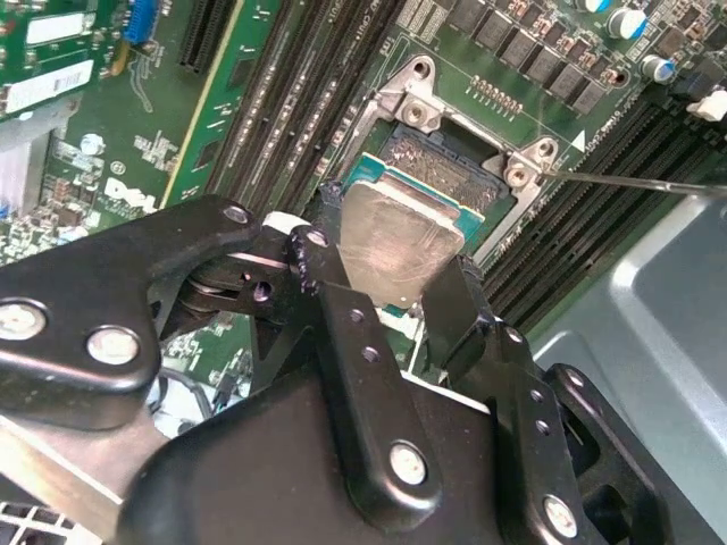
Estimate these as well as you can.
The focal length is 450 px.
the spot at pixel (531, 329) range from camera ... 217 mm
closer: the spot at pixel (534, 367) or the spot at pixel (707, 271) ... the spot at pixel (534, 367)
the spot at pixel (441, 152) observed depth ... 166 mm
camera distance the spot at pixel (667, 330) minus the spot at pixel (339, 418) ... 101 mm
the spot at pixel (199, 214) distance from lens ... 96 mm
the spot at pixel (339, 418) ↔ the spot at pixel (531, 329) distance ... 172 mm
spatial distance the spot at pixel (199, 214) to the spot at pixel (441, 152) ... 100 mm
